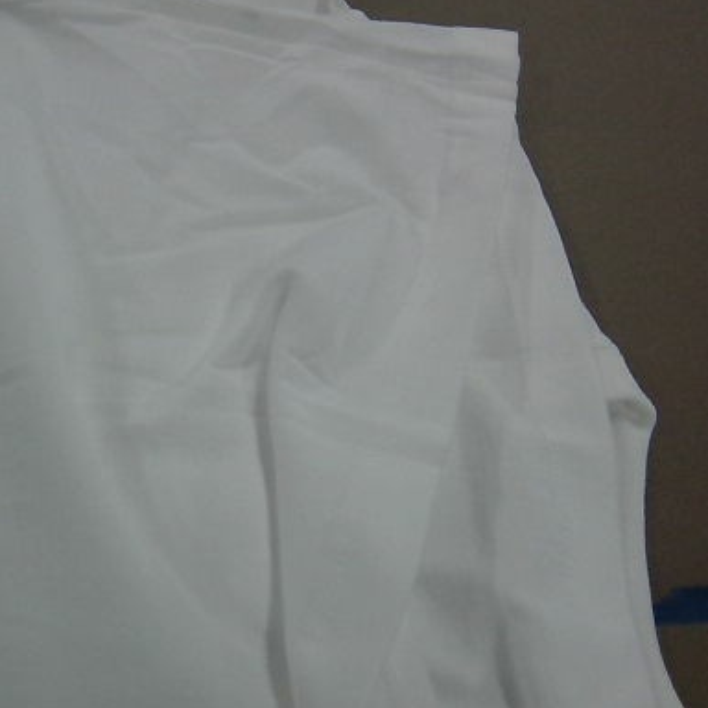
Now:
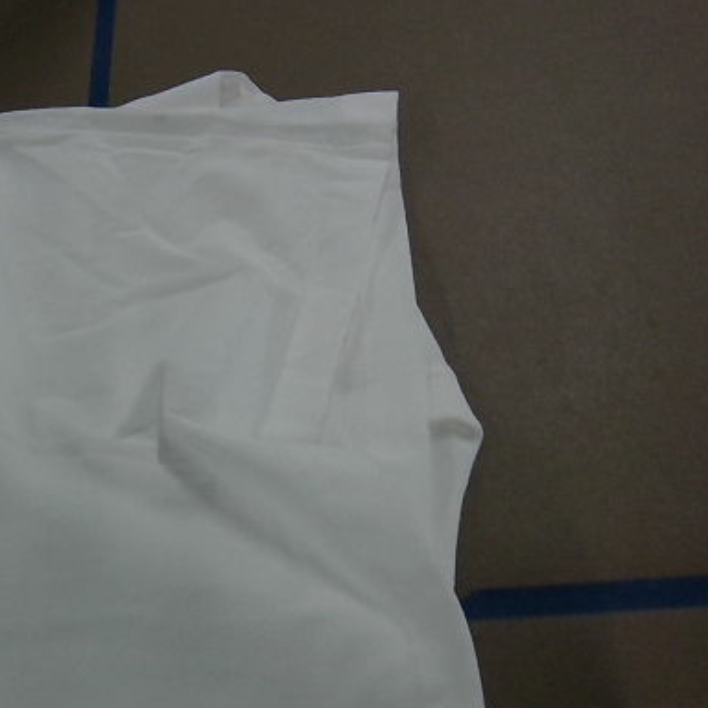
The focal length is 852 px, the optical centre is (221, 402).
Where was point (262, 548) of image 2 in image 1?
[411, 536]
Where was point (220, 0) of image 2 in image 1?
out of view
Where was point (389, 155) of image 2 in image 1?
[514, 98]
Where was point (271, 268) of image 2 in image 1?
[389, 207]
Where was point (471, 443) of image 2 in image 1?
[642, 426]
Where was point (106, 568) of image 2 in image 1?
[215, 550]
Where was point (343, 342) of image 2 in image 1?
[482, 301]
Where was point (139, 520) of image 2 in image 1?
[253, 493]
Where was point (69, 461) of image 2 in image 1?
[155, 413]
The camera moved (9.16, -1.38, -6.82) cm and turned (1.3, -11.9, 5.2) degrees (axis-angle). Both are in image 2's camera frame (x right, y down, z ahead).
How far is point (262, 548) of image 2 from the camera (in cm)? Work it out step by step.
Match in image 1: (411, 536)
Lens distortion: small
Corrected for the turn = (411, 536) rotated by (-1.3, 11.9, -5.2) degrees = (623, 539)
Disparity in x = 623 − 262 = 361 px
Pixels from centre = 623 − 221 = 402 px
Depth = (focal length × move right − pixels from centre × move ahead) ÷ disparity = (852 × 9.16 − 402 × (-6.82)) ÷ 361 = (7804.32 − (-2741.64)) ÷ 361 = 10545.96 ÷ 361 = 29.2 cm
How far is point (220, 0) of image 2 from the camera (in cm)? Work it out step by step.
Match in image 1: out of view, so can't triangulate
Depth by eye ≈ 43.1 cm
